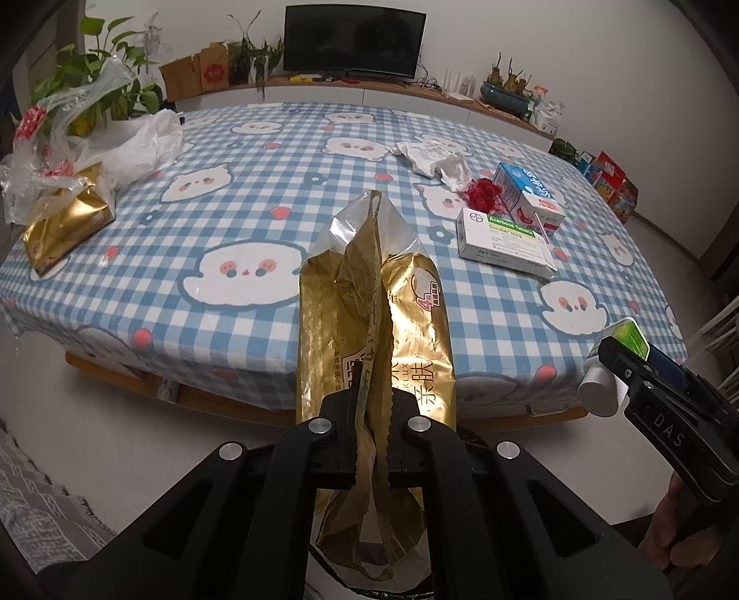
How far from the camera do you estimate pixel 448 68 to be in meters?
1.156

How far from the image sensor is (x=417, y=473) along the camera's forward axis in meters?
0.064

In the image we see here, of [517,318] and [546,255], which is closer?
[517,318]

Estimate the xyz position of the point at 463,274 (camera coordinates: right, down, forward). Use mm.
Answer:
(90, -27, 256)

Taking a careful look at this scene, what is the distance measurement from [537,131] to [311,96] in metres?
1.284

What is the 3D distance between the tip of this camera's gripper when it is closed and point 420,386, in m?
0.027

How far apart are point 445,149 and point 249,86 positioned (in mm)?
1418

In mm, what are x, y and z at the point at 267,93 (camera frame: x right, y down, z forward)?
(-530, -1117, 1136)

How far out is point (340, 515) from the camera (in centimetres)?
7.9

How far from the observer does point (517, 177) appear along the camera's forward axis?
323 millimetres

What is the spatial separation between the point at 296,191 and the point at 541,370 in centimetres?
31.2

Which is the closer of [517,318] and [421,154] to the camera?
[517,318]

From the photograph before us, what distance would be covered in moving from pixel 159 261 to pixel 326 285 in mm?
193

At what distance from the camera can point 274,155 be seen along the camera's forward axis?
1.167 feet

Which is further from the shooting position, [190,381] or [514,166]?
[514,166]

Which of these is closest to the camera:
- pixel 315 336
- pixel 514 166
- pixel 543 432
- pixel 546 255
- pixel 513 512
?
pixel 513 512

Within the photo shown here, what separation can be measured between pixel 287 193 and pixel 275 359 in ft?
0.656

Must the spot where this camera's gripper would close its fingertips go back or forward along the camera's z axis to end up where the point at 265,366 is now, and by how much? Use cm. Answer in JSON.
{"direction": "forward", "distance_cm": 5.9}

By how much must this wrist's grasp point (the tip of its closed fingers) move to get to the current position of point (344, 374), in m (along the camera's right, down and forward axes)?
(-0.011, 0.000, 0.006)

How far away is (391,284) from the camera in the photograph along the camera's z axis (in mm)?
156

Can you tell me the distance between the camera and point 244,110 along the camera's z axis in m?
0.492

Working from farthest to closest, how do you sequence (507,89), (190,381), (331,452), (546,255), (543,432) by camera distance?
(507,89), (543,432), (546,255), (190,381), (331,452)

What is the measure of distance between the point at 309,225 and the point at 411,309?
0.163 meters

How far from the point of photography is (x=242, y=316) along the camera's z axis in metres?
0.204

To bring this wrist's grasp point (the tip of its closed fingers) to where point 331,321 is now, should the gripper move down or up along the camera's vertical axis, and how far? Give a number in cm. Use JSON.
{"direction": "up", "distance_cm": 2.5}

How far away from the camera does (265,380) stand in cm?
20.4

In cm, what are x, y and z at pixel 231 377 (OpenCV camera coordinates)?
(-10.9, 6.0, 20.5)
